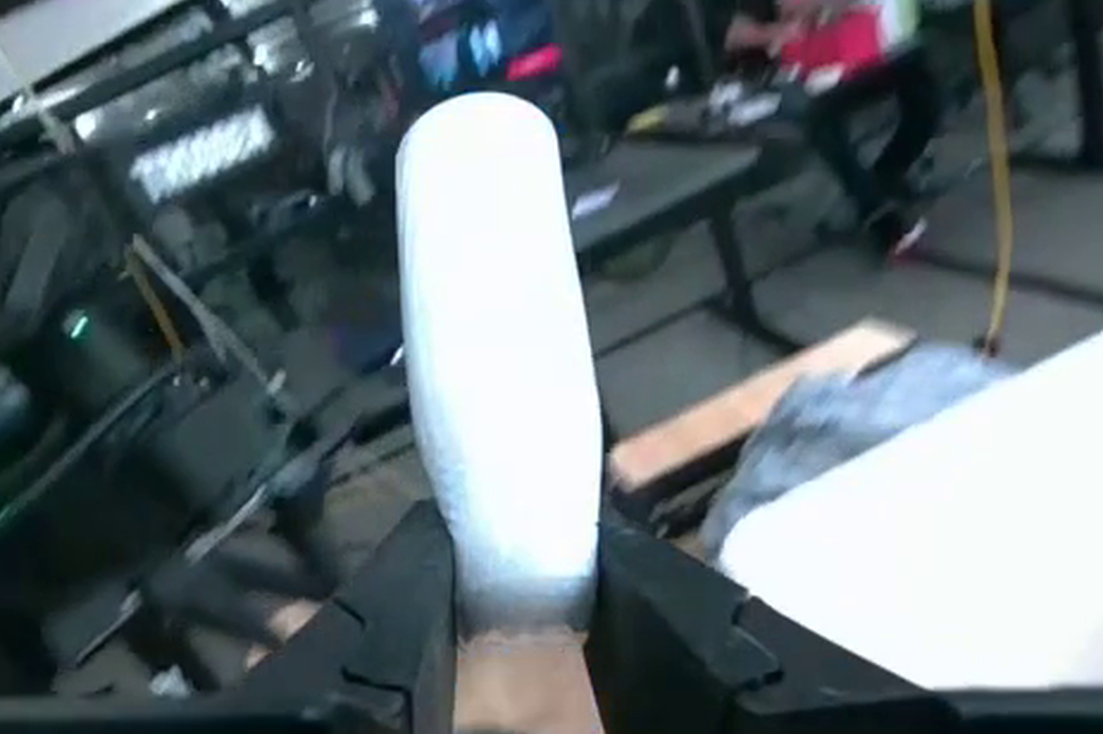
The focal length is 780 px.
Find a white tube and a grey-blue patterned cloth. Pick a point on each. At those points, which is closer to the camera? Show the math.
White tube: pixel (494, 310), depth ≈ 10.1 cm
Grey-blue patterned cloth: pixel (837, 415), depth ≈ 57.3 cm
Depths: 10.1 < 57.3
Closer: white tube
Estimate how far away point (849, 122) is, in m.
2.734
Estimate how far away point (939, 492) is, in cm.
35.1
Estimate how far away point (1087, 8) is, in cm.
250.3
